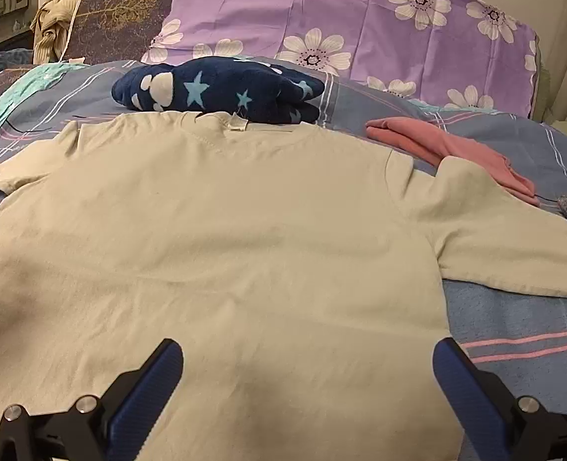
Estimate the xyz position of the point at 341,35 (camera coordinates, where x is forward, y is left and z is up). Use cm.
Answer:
(87.4, -18.0, 66.9)

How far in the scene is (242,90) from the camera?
1.298 feet

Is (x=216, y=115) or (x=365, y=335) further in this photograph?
(x=216, y=115)

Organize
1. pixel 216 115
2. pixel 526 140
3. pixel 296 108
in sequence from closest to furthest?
pixel 216 115 → pixel 296 108 → pixel 526 140

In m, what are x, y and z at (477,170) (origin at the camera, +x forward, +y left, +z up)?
(0.287, -0.213, 0.071)

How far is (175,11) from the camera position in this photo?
896 mm

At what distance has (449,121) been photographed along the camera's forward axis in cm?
65.3

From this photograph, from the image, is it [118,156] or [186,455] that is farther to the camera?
[118,156]

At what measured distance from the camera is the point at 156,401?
82mm

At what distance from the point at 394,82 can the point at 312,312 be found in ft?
3.11

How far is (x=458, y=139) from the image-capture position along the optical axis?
0.41 metres

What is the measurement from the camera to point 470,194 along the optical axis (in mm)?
279

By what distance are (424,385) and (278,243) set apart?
0.15m

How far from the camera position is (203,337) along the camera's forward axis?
16.3 cm

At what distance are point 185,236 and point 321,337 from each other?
0.13 metres

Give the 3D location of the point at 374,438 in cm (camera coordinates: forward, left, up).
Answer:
(13.0, -4.7, -11.1)

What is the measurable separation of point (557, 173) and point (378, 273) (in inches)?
25.12

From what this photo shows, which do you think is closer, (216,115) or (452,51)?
(216,115)

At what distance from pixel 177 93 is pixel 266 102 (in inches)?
6.43

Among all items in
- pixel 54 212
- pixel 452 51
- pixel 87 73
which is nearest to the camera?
pixel 54 212

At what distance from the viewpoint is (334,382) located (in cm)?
15.1

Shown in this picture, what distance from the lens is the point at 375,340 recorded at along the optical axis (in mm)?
173

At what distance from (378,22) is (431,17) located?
20.9 cm
